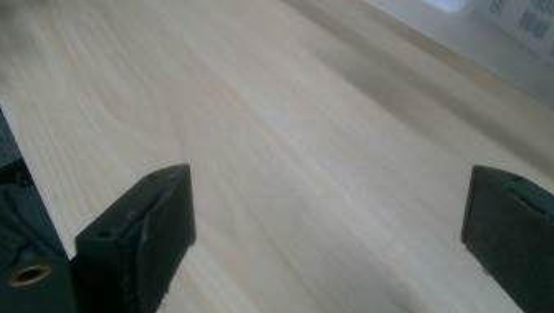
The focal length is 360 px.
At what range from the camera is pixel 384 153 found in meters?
0.167

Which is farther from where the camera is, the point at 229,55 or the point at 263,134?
the point at 229,55

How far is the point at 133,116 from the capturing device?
7.99 inches

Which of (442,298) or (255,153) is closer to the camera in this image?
(442,298)

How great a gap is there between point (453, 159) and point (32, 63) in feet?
0.850

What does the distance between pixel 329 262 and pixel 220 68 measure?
0.422 feet

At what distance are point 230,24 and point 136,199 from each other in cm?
18.2

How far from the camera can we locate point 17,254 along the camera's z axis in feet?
0.907

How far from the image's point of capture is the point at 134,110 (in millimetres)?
205

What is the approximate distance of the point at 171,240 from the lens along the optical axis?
8.5cm

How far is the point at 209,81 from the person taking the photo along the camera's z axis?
0.208 meters

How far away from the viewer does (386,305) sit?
132 millimetres

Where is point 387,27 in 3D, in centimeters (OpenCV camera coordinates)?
(6.7, -7.7, 21.2)

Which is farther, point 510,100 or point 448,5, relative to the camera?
point 510,100

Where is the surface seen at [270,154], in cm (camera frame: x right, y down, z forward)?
(-0.3, -0.1, 17.6)

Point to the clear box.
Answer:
[525, 52]

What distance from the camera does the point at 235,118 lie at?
191 mm

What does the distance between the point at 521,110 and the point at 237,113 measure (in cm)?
14.3
